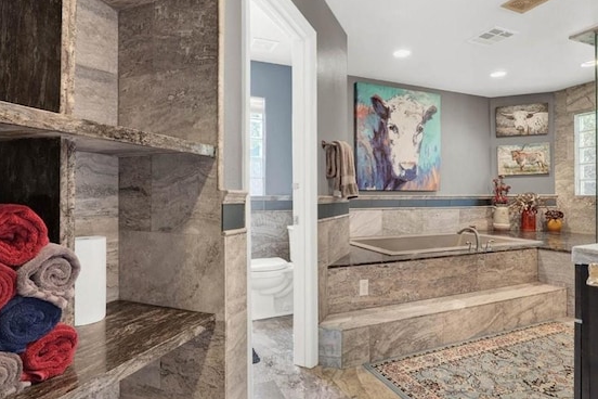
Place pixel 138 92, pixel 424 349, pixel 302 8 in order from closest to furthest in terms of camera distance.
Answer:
1. pixel 138 92
2. pixel 302 8
3. pixel 424 349

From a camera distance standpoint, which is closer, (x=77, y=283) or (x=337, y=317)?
(x=77, y=283)

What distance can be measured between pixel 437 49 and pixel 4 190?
12.0 ft

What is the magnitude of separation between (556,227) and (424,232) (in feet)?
5.91

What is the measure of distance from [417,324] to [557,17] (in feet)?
8.62

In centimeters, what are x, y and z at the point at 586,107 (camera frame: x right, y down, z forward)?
(365, -116, 452)

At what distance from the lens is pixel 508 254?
3330 mm

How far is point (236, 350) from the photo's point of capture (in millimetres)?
1043

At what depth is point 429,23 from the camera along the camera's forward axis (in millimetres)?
2936

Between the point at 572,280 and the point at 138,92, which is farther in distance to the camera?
the point at 572,280

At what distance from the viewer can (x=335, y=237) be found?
113 inches

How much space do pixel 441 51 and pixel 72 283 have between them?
377 centimetres

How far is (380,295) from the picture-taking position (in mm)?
2763

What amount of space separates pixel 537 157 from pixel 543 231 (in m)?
1.01

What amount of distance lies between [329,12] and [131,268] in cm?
242

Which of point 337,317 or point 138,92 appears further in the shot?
point 337,317

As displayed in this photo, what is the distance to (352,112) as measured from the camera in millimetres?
4258

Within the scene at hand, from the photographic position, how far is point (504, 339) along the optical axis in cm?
280

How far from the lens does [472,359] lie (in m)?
2.47

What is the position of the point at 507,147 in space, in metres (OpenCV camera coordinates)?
(2.96, -0.73, 5.08)

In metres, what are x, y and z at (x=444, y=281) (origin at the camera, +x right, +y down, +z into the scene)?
(1.20, 0.67, 3.00)

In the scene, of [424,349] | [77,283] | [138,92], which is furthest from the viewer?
[424,349]

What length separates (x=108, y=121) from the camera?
1081mm
